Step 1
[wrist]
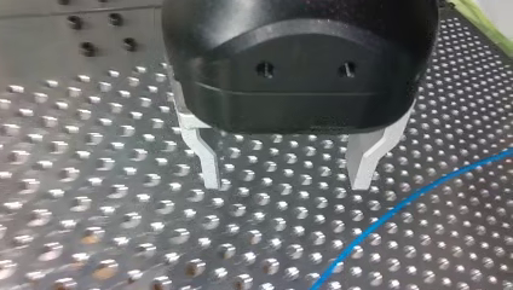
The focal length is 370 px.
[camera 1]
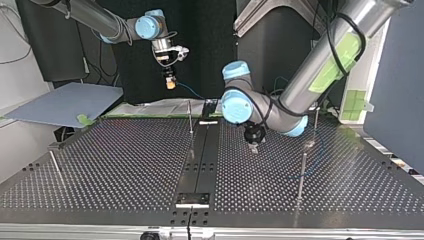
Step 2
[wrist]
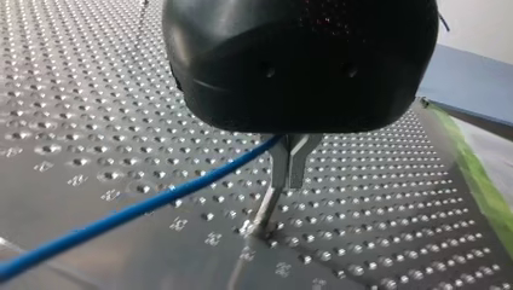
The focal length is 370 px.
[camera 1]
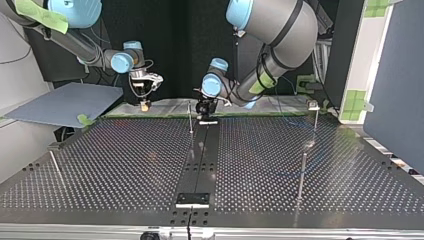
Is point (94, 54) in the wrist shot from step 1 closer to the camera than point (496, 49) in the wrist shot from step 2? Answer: yes
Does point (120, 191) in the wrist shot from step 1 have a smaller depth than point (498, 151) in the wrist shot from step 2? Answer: yes
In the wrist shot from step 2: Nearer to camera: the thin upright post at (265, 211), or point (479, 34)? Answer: the thin upright post at (265, 211)
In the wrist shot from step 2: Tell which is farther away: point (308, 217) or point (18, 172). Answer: point (308, 217)
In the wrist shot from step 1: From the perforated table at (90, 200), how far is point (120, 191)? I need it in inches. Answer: ~0.6 inches
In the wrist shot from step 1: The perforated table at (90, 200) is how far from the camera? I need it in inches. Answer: ~8.1 inches
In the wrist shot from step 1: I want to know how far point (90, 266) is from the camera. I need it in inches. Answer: ~7.3 inches
